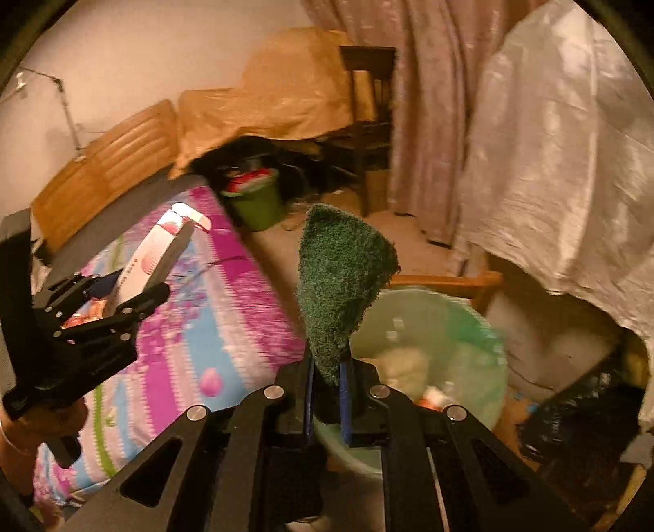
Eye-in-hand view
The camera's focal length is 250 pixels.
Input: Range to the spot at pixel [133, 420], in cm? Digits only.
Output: 27.9
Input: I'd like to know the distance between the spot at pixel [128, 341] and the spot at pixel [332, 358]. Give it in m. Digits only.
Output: 0.128
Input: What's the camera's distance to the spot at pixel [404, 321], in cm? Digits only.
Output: 36.6
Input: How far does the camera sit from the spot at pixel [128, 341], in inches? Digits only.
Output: 4.6
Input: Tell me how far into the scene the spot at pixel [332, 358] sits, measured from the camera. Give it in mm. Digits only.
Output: 101
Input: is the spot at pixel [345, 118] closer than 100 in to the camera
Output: Yes
